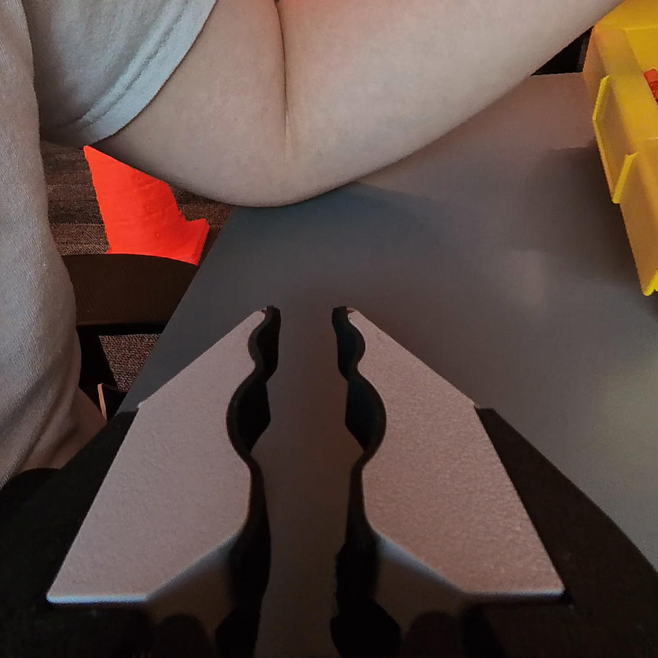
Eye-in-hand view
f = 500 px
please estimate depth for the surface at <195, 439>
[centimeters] 8.6 centimeters
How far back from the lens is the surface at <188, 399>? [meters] 0.096 meters
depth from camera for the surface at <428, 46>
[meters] 0.234 meters
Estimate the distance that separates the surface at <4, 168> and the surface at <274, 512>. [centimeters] 16.1 centimeters
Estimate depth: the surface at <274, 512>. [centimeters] 17.5 centimeters
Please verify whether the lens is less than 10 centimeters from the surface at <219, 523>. Yep
